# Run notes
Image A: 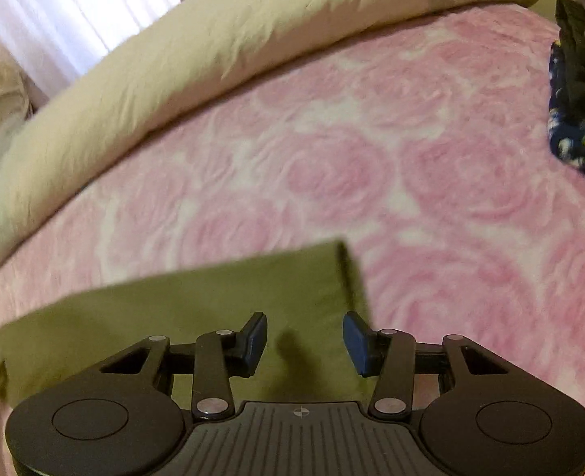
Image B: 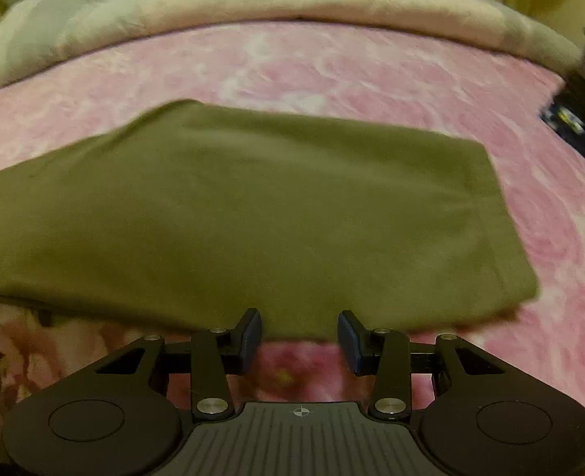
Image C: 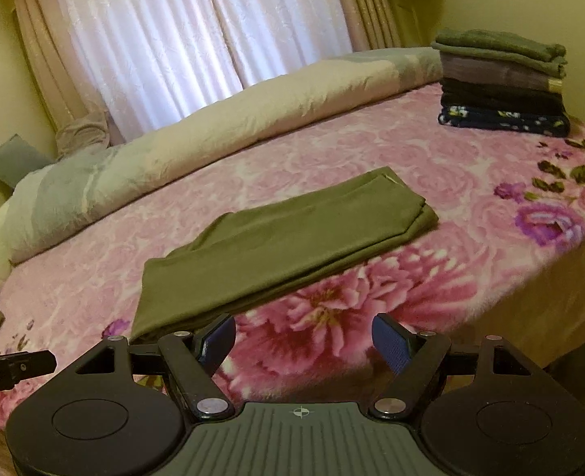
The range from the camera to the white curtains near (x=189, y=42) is 160 centimetres.
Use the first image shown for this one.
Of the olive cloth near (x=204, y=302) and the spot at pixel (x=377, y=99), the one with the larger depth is the spot at pixel (x=377, y=99).
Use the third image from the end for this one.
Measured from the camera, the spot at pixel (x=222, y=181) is 30 centimetres away.
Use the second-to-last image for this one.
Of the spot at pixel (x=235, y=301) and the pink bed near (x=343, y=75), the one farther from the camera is the pink bed near (x=343, y=75).
